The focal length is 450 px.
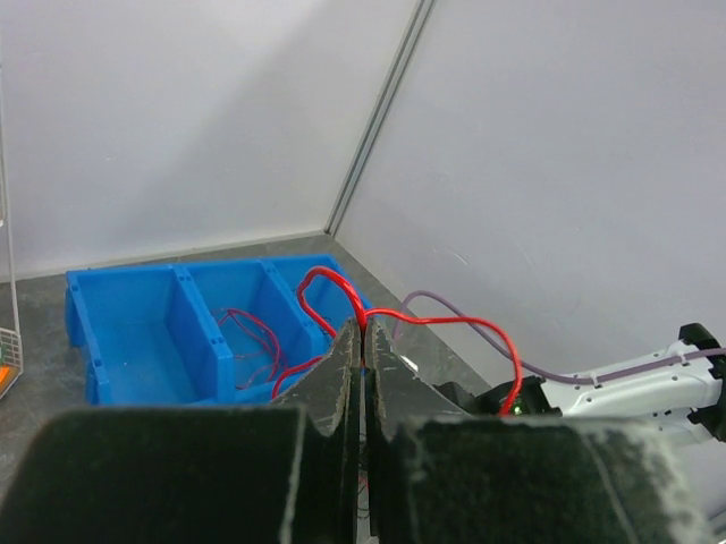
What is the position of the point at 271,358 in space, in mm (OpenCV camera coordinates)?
(-170, 148, 769)

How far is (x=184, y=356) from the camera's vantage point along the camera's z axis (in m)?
0.682

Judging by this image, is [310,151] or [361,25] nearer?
[361,25]

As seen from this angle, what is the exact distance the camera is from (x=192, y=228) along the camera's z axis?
917mm

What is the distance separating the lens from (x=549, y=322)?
0.892 metres

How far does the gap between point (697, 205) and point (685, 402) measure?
38.5 cm

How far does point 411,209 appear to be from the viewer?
3.499 ft

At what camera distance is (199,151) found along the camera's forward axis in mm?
816

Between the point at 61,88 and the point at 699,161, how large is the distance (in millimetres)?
955

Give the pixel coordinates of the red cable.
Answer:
[442, 320]

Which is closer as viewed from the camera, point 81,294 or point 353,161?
point 81,294

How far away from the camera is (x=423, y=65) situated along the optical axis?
982 millimetres

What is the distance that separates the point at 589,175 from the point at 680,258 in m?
0.206

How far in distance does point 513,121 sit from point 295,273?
0.523 metres

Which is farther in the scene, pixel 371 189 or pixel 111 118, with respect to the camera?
pixel 371 189

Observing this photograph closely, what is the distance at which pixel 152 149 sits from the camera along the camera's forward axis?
75.1cm

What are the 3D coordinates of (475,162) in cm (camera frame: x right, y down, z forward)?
(22.4, -23.4, 94.0)

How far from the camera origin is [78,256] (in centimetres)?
78.0
